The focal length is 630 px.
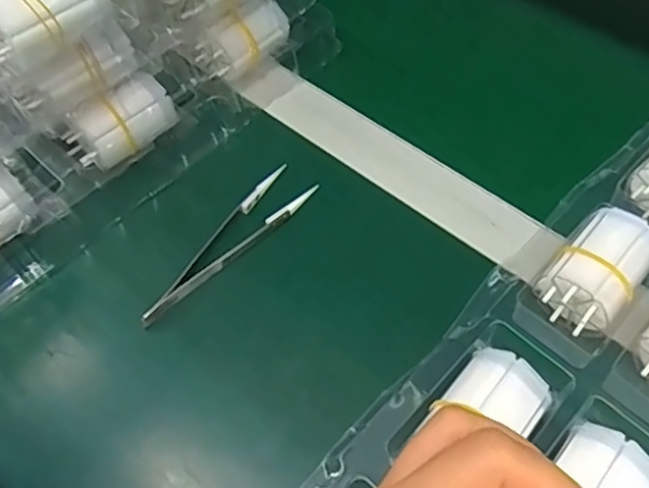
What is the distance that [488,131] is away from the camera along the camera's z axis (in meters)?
1.29

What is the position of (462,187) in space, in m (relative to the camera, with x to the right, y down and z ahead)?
(0.088, -0.036, 0.394)

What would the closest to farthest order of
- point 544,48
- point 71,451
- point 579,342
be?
point 579,342, point 71,451, point 544,48

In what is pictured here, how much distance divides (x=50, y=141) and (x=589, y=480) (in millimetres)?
319

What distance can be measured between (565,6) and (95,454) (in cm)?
113.1

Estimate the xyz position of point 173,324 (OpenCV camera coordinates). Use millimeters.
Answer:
(-108, 57, 455)

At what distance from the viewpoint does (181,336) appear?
0.46 metres

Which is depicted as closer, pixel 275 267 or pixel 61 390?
pixel 61 390

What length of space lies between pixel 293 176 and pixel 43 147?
16.5 centimetres

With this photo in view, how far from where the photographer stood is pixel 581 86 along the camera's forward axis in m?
1.23

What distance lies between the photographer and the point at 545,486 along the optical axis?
0.551 ft

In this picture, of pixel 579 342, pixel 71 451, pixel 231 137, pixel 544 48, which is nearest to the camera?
pixel 579 342

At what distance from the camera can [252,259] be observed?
1.532 ft

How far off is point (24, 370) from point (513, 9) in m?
1.12

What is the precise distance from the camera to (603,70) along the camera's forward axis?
4.105ft

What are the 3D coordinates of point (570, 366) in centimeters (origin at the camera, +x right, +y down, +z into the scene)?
(12.3, 6.1, 31.2)

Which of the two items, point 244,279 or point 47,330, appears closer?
point 47,330

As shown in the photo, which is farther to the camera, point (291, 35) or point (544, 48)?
point (544, 48)

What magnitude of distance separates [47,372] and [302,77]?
0.26 metres

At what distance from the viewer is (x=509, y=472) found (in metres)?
0.17

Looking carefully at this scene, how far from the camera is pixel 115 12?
1.079 feet

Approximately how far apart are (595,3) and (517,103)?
0.776 feet

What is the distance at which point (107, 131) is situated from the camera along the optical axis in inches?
14.48
